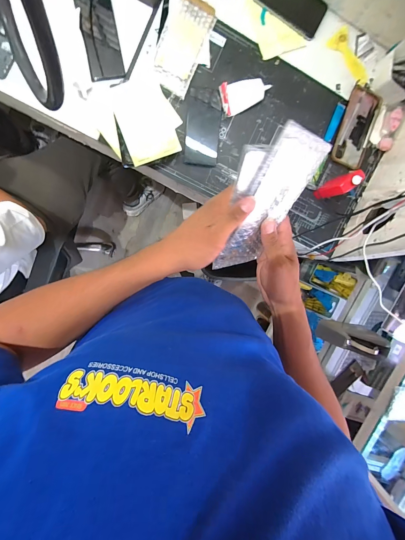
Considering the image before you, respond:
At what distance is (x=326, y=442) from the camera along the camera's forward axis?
0.194 meters

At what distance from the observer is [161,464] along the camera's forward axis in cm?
13.7

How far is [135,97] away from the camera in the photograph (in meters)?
0.533

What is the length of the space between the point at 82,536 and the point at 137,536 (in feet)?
0.078

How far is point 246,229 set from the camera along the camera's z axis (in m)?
0.330

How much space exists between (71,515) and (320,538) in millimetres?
133

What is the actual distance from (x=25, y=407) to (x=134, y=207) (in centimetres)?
116.4

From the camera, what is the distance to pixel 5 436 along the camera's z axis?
14.1 cm

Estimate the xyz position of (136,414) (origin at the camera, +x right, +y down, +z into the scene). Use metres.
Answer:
(-0.039, 0.087, 0.153)

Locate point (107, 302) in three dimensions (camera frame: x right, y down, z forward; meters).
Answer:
(-0.118, 0.040, 0.320)

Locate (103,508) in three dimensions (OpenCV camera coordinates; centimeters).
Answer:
(-4.6, 11.1, 11.9)

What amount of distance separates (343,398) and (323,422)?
32.93 inches

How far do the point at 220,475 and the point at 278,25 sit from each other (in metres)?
0.748

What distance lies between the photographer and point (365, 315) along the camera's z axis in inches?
44.32

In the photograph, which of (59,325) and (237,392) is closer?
(237,392)

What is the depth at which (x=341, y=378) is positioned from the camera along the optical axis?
0.874 m

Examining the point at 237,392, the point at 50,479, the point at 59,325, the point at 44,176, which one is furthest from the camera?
the point at 44,176

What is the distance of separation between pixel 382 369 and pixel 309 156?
2.865 ft

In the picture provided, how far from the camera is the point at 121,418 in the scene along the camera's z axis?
14.9 centimetres

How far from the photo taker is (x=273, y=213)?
13.65 inches

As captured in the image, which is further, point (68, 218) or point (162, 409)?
point (68, 218)

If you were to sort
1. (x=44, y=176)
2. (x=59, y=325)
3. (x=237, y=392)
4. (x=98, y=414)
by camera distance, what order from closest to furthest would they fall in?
(x=98, y=414), (x=237, y=392), (x=59, y=325), (x=44, y=176)

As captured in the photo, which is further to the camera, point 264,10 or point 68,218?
point 68,218
